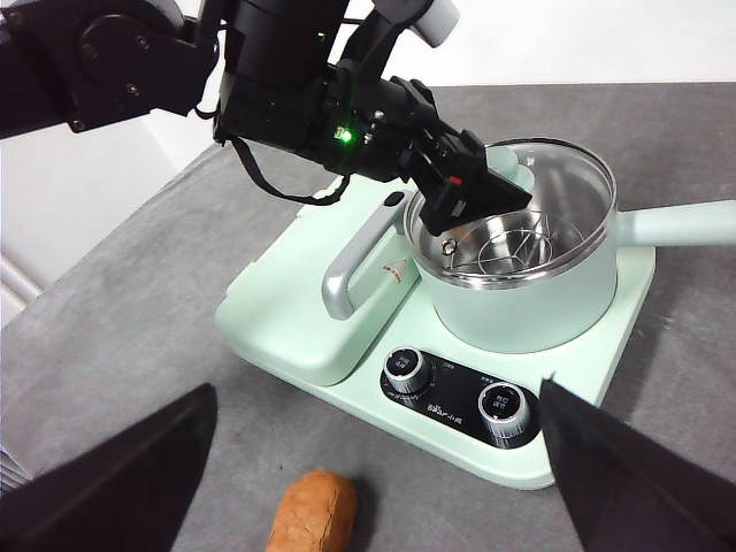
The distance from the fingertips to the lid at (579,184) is 0.327 metres.
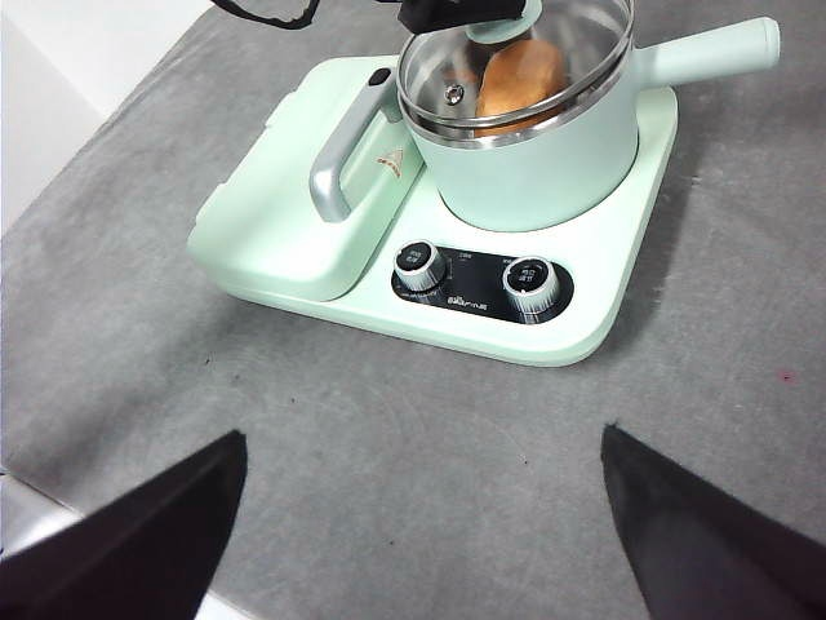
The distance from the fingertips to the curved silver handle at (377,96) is 0.374 metres.
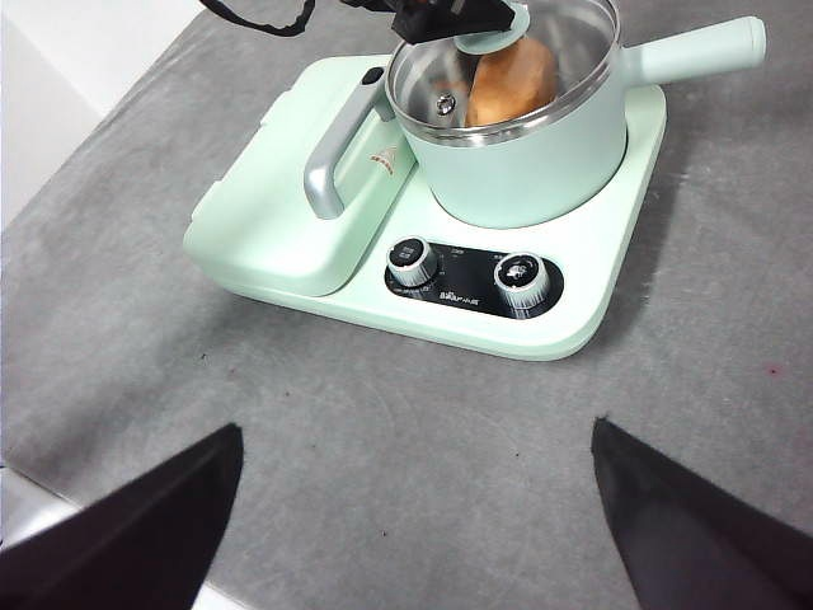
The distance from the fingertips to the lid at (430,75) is 0.338 metres.
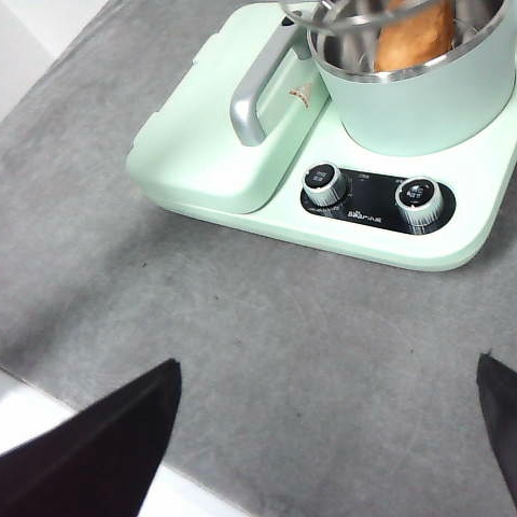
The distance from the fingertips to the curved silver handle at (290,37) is 0.375 metres.
